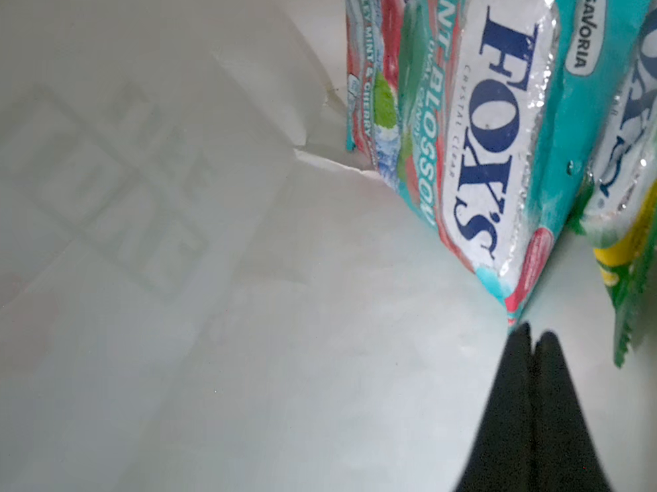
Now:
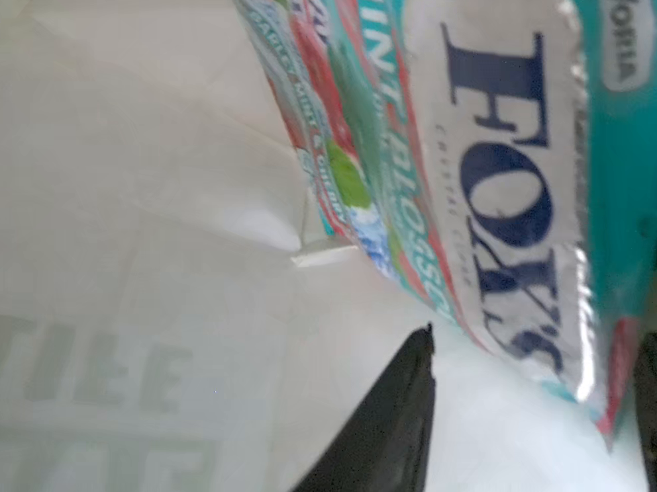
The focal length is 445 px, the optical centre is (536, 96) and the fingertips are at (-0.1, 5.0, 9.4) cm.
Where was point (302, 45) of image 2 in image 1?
[385, 0]
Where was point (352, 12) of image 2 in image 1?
out of view
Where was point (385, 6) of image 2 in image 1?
out of view
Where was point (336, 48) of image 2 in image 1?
[412, 7]
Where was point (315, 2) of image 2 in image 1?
out of view
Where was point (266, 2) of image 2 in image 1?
out of view
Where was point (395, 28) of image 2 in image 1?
[460, 2]
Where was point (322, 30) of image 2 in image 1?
out of view
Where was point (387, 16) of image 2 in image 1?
out of view
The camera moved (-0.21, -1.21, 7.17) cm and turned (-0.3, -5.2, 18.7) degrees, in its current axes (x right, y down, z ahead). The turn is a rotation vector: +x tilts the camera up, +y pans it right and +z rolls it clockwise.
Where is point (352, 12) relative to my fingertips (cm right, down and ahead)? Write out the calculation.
Same point in image 1: out of view, so can't triangulate
Depth ≈ 8.2 cm
Right of the camera = (x - centre x) × depth / focal length = (352 - 536) × 8.2 / 445 = -3.4 cm
Down from the camera = (y - centre y) × depth / focal length = (12 - 96) × 8.2 / 445 = -1.5 cm
From the fingertips = (right, down, depth) - fingertips = (-3.4, -1.5, 8.2) - (-0.1, 5.0, 9.4) = (-3.3, -6.5, -1.2) cm
Between the fingers? no
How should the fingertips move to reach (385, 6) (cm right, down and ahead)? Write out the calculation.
Same point in image 1: out of view, so can't triangulate
Depth ≈ 7.5 cm
Right of the camera = (x - centre x) × depth / focal length = (385 - 536) × 7.5 / 445 = -2.5 cm
Down from the camera = (y - centre y) × depth / focal length = (6 - 96) × 7.5 / 445 = -1.5 cm
From the fingertips = (right, down, depth) - fingertips = (-2.5, -1.5, 7.5) - (-0.1, 5.0, 9.4) = (-2.4, -6.5, -1.9) cm
Between the fingers? no
